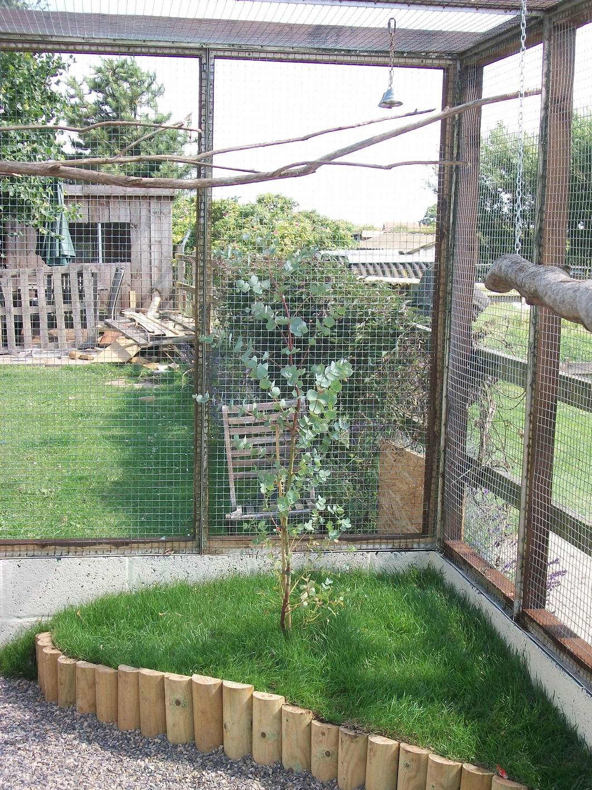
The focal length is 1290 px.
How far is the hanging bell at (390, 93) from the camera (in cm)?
399.3
